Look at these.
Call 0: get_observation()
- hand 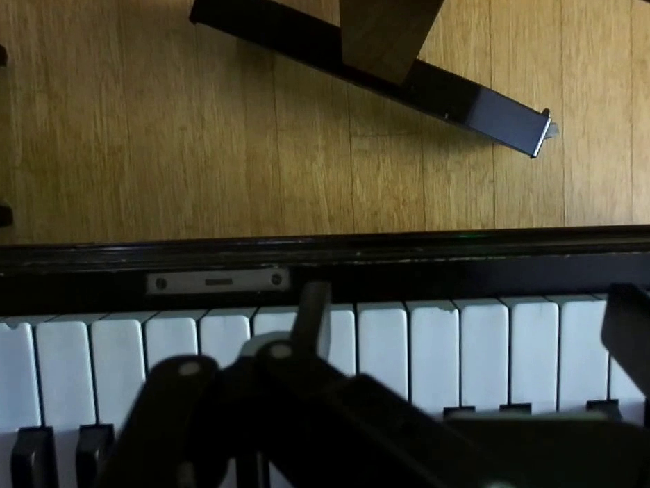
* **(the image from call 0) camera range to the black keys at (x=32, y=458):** 9 inches
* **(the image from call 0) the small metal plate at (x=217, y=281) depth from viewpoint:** 10 inches
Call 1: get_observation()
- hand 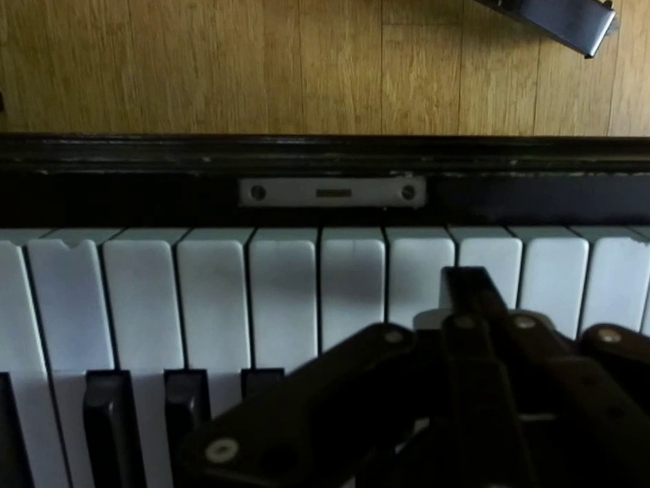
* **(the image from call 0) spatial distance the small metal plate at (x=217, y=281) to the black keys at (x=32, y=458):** 4 inches
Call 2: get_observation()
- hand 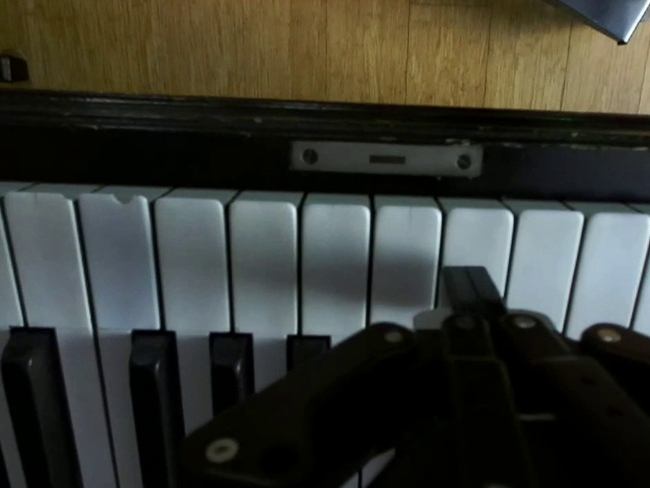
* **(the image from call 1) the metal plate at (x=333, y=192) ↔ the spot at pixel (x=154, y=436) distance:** 4 inches
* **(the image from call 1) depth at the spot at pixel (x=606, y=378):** 4 inches
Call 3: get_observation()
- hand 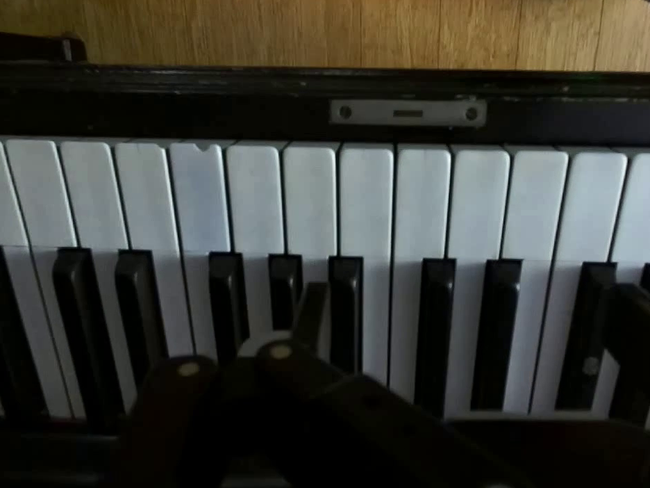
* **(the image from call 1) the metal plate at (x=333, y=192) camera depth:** 7 inches
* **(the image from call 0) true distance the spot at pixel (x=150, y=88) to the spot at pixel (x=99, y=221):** 10 inches
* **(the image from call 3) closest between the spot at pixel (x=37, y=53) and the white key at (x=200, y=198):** the white key at (x=200, y=198)
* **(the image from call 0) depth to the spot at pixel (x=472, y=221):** 38 inches
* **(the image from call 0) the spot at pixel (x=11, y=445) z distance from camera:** 9 inches
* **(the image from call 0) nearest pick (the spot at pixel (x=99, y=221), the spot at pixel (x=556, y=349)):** the spot at pixel (x=556, y=349)
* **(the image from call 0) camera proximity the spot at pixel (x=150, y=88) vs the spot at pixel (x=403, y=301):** the spot at pixel (x=403, y=301)
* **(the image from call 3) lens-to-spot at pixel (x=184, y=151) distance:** 9 inches
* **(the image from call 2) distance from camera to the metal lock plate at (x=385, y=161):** 7 inches
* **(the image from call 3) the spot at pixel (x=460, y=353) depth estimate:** 9 inches
